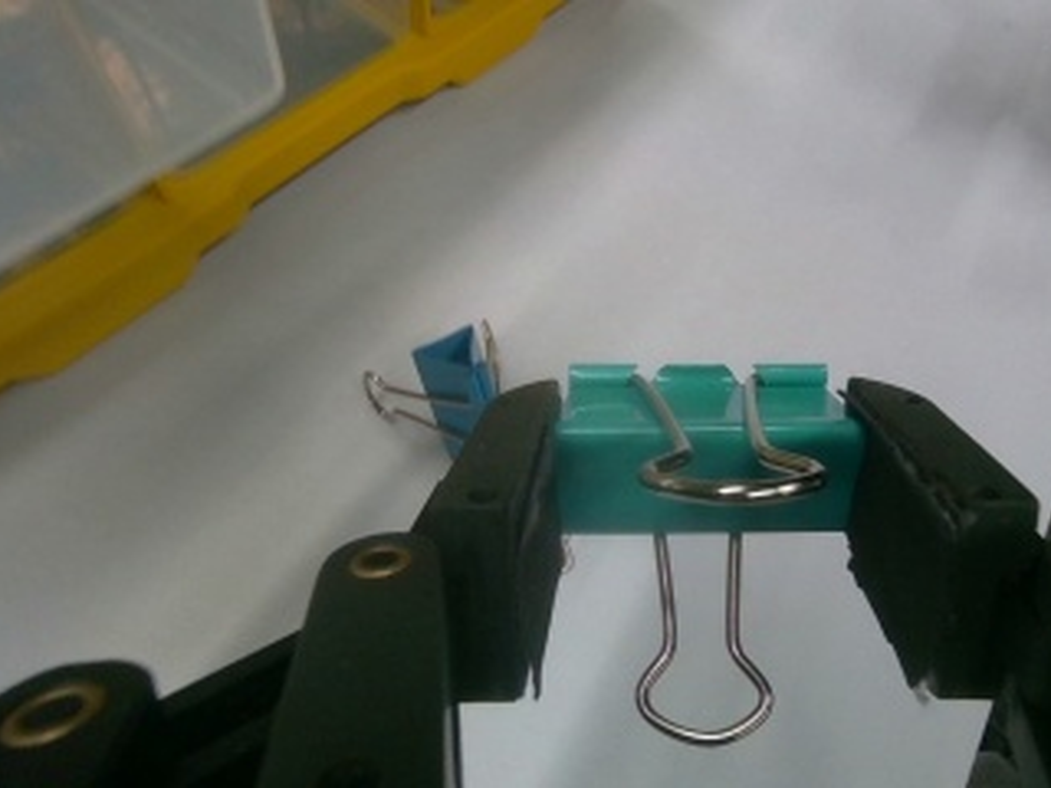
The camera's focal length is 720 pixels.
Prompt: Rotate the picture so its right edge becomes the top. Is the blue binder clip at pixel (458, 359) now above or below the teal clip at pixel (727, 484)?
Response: below

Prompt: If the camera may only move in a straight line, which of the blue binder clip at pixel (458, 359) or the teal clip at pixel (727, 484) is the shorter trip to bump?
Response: the teal clip

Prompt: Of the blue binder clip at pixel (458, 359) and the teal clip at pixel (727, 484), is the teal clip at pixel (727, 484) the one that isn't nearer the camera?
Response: no

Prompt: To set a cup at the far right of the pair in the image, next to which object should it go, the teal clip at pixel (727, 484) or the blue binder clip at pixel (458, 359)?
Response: the teal clip

